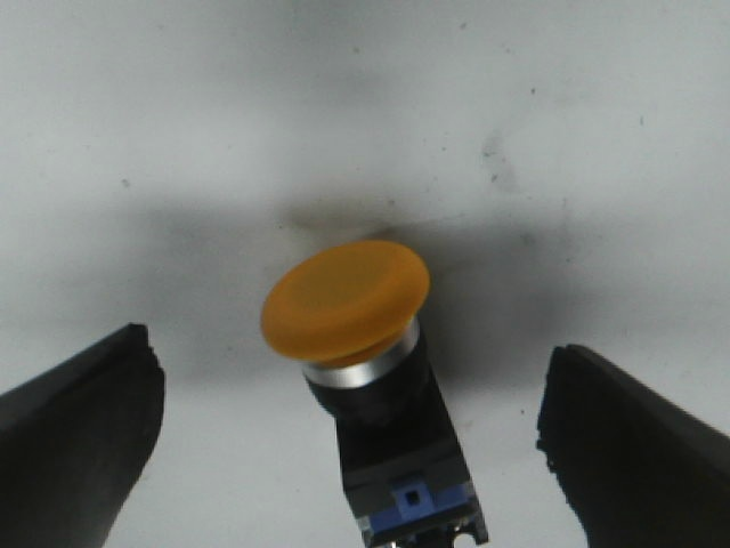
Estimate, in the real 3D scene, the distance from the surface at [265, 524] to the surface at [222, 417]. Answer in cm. 3.9 cm
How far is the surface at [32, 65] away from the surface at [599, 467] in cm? 13.5 cm
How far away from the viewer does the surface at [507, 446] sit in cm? 16.8 cm
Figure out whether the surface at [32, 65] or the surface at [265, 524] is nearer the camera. the surface at [32, 65]
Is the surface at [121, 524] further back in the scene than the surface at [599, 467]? yes
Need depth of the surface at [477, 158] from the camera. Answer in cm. 13.8 cm
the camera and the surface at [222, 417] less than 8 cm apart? no
